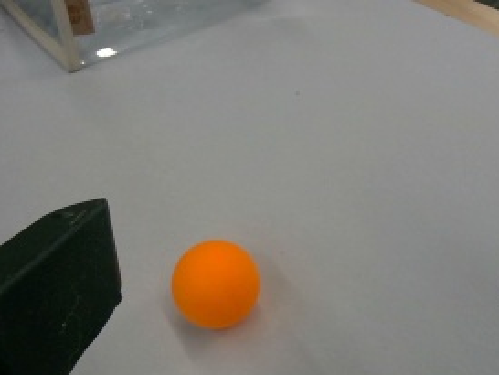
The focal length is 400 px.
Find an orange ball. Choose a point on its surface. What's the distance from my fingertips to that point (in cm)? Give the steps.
Where the fingertips would meet: pixel (314, 242), depth ≈ 11.2 cm
Orange ball: pixel (214, 284), depth ≈ 17.1 cm
Ahead = object depth - fingertip depth = 17.1 - 11.2 = 5.9 cm
Right of the fingertips ≈ -3.8 cm
Down from the fingertips ≈ 2.2 cm
Total distance = sqrt(ahead^2 + right^2 + down^2) = sqrt(5.9^2 + (-3.8)^2 + 2.2^2) = 7.4 cm
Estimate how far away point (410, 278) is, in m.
0.20
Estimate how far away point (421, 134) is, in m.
0.28
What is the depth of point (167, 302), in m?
0.20
